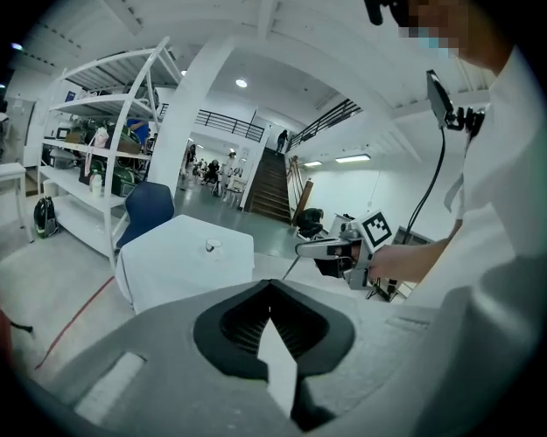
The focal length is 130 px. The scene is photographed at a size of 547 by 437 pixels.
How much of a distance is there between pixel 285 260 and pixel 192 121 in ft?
6.769

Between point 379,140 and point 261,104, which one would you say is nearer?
point 379,140

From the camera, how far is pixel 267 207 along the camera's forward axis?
368.3 centimetres

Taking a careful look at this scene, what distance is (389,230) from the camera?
0.200 meters

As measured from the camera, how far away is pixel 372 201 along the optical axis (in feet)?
9.009

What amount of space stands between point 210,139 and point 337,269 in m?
7.404

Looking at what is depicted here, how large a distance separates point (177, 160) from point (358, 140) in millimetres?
3596

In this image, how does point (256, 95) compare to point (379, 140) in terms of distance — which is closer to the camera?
point (379, 140)

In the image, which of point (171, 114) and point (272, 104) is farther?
point (272, 104)

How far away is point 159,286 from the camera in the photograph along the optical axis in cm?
37.3

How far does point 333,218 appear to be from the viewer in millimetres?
3784

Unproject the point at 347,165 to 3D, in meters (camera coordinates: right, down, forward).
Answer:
(2.346, -1.685, 3.716)

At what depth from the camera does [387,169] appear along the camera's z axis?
245.6cm

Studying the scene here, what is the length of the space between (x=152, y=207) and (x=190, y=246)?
706 mm

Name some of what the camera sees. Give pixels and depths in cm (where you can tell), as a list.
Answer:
- cup (213,248): 60.3 cm
- spoon (290,267)

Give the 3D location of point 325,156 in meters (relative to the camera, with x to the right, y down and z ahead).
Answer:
(1.896, -2.264, 4.387)

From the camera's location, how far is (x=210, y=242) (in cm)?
62.0

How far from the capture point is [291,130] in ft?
19.331
